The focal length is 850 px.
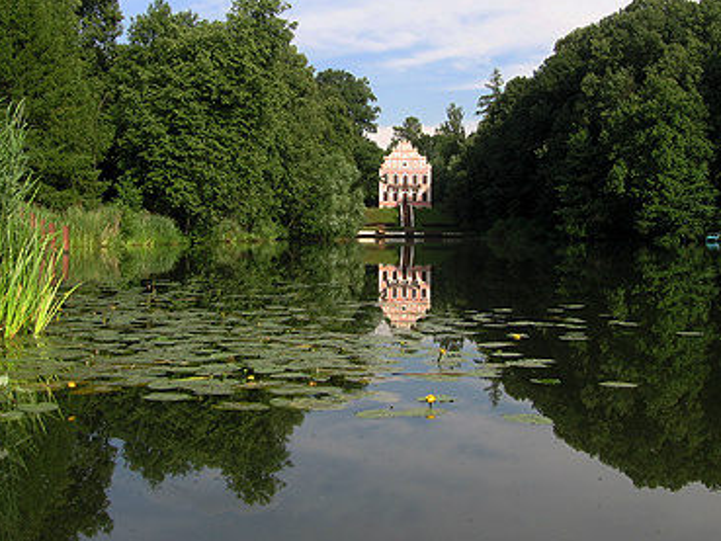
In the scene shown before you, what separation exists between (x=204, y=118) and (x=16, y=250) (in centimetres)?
2664

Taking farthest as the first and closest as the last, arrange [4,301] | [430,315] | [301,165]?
[301,165]
[430,315]
[4,301]

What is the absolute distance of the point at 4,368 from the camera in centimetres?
728

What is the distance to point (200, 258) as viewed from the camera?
2561cm

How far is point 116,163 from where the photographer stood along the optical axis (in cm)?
3630

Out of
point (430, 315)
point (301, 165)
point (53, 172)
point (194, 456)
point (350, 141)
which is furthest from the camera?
point (350, 141)

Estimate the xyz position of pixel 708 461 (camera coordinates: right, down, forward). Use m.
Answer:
(2.04, 1.12, 5.12)

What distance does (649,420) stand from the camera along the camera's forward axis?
6004mm

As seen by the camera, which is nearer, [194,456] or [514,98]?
[194,456]

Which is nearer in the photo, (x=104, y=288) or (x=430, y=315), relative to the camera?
(x=430, y=315)

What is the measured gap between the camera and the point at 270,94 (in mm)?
35563

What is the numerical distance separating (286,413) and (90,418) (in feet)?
4.41

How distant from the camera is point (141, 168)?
35654 millimetres

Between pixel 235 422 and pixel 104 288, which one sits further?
pixel 104 288

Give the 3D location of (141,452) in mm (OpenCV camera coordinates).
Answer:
(-1325, 1091, 5209)

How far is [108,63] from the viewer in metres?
43.2

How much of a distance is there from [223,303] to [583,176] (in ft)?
118

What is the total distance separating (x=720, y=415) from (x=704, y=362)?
2075 millimetres

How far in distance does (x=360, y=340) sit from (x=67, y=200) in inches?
935

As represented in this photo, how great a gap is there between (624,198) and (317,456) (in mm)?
39035

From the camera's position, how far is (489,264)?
25779 millimetres

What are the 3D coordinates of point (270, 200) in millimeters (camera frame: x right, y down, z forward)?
(-4154, -3260, 38836)

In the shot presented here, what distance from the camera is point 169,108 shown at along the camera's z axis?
34470 millimetres
